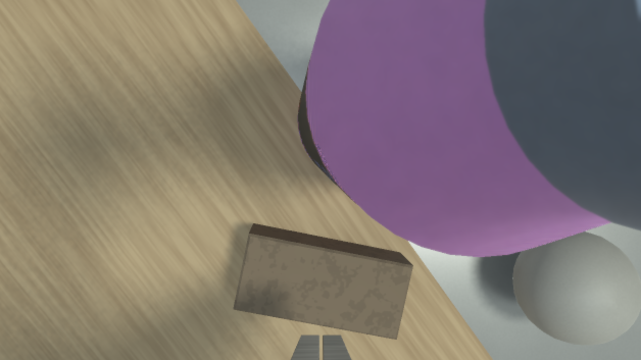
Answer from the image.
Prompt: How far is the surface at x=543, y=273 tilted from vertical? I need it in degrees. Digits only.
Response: 26

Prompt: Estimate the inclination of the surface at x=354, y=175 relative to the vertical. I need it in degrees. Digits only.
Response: 23

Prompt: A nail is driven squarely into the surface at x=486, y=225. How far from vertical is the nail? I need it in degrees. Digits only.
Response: 67

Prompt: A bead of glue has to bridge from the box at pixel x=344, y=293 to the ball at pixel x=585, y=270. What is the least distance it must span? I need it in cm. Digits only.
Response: 4.0

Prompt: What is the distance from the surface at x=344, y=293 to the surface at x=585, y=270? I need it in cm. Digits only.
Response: 7.8

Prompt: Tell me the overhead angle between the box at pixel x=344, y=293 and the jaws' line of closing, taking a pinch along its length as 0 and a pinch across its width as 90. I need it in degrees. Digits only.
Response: 12

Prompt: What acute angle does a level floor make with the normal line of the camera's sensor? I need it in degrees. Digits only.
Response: 83

